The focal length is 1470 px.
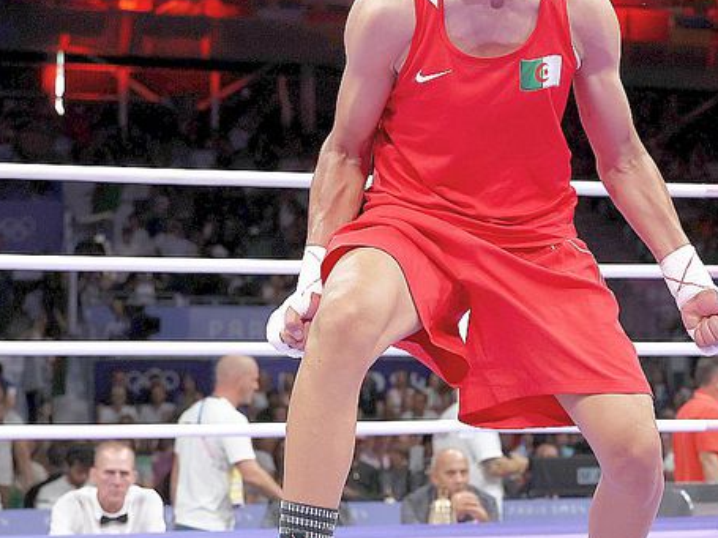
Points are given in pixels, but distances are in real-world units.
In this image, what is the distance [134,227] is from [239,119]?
5.31ft

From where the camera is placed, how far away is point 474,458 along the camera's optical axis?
5326mm

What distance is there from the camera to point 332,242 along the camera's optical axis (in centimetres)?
189

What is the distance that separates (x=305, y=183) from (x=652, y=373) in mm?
8160

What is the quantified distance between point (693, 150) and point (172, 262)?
1053 cm

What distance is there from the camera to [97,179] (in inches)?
133

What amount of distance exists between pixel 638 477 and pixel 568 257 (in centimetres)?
30

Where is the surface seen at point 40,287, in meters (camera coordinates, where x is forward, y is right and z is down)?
(10.59, -2.24, 0.13)

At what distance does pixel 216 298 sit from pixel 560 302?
8632 millimetres

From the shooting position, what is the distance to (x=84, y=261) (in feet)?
10.7

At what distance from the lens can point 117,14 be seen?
11.3 meters

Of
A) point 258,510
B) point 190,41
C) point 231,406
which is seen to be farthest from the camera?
point 190,41

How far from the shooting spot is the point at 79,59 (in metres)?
12.8

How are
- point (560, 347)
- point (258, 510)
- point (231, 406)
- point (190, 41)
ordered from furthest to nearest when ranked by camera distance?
point (190, 41) → point (258, 510) → point (231, 406) → point (560, 347)

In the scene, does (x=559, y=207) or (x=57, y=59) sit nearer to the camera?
(x=559, y=207)

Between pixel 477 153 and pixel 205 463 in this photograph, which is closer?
pixel 477 153

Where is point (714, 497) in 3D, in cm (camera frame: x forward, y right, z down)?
(433, 105, 68)

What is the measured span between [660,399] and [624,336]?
9236 millimetres

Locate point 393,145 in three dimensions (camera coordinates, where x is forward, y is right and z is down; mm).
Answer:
(1950, 46, -163)

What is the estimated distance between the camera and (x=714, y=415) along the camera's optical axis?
5.99m

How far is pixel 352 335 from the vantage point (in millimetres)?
1729

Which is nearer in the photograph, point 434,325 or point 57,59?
point 434,325

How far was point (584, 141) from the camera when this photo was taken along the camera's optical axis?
1278cm
